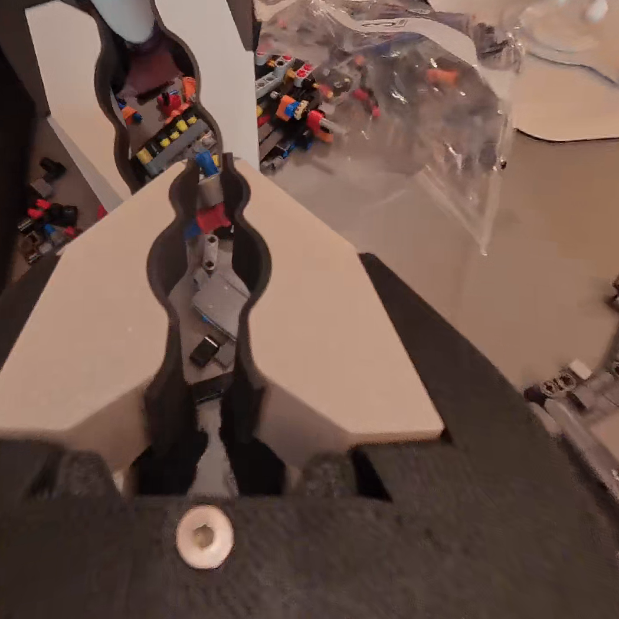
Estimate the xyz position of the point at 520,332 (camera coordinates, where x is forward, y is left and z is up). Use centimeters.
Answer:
(27.8, -10.2, -0.6)

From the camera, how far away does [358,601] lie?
0.054m

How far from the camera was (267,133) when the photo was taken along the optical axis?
29.4 centimetres

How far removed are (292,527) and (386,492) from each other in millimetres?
15

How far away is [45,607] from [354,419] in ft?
0.136

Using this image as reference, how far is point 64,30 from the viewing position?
0.463 feet

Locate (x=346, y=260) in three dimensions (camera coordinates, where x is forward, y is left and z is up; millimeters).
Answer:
(97, -6, 11)

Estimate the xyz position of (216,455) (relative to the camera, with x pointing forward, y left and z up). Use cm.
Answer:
(22.3, 4.4, -6.1)

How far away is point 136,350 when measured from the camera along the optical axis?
0.073m

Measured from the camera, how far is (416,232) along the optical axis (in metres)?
0.295

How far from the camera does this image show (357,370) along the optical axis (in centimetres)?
7.8

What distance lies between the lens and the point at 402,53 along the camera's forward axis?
28.7 centimetres

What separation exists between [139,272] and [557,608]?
7.0 cm

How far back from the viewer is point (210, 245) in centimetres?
26.0

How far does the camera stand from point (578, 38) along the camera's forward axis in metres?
0.385
